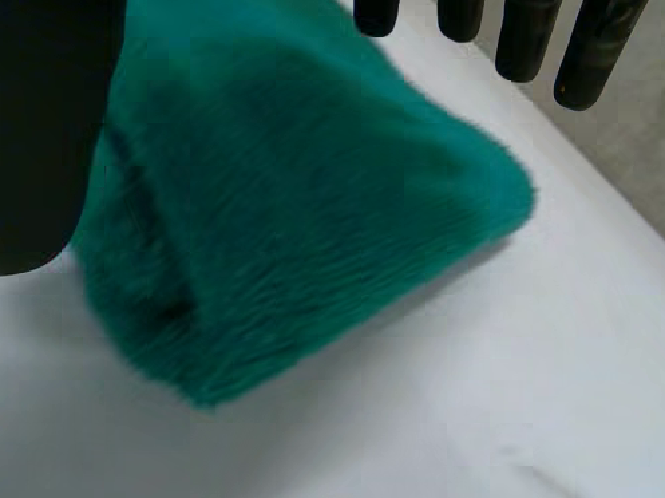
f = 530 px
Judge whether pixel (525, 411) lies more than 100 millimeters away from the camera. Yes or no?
Yes
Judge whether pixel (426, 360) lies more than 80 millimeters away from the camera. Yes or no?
Yes
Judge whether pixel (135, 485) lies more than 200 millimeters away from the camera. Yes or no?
No
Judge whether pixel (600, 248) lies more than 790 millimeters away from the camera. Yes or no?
No
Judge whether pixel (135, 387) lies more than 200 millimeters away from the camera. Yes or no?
No
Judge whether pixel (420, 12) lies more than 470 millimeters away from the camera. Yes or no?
Yes
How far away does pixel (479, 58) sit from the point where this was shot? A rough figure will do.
About 680 millimeters
